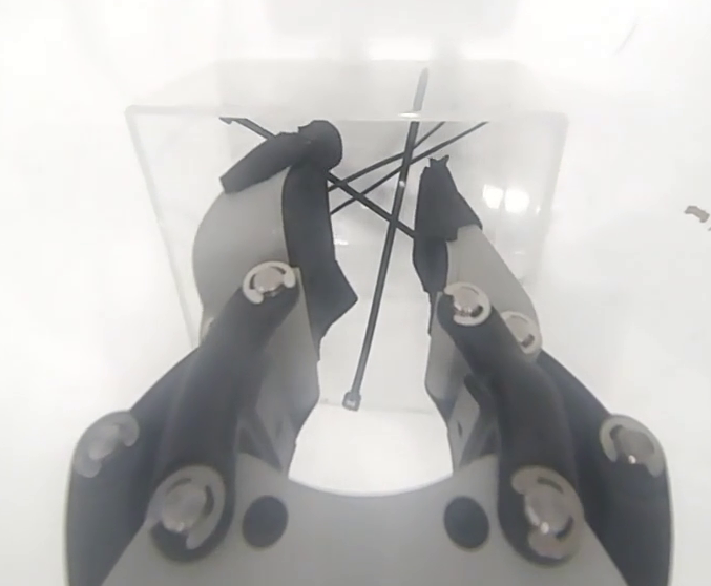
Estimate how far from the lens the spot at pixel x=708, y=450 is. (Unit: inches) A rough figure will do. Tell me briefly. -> Somewhere near 8 in.
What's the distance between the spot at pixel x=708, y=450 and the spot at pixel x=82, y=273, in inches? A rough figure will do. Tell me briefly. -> Approximately 10 in.
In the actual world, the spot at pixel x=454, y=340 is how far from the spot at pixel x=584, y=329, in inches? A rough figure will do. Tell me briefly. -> approx 4 in
